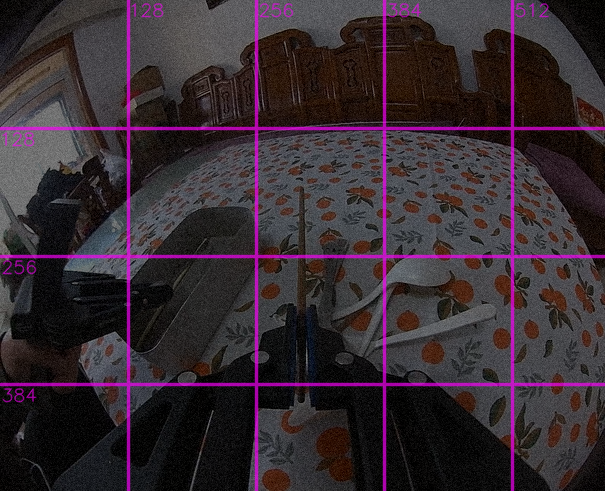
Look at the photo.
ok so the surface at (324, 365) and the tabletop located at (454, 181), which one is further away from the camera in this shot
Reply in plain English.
The tabletop located at (454, 181).
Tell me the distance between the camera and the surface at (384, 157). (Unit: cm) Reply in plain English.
42.8 cm or so.
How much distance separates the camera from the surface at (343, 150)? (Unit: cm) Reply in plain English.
49.5 cm or so.
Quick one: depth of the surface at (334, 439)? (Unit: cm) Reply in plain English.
That's 12.8 cm.
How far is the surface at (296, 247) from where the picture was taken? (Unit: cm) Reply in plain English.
Around 28.5 cm.
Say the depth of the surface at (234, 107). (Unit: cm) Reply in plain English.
The surface at (234, 107) sits about 137.3 cm away.
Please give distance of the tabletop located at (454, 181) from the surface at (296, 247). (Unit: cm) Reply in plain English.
Somewhere around 28.9 cm.
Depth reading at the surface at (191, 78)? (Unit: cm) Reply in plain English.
134.1 cm or so.
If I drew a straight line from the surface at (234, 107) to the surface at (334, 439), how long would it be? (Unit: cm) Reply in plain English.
Roughly 179.3 cm.
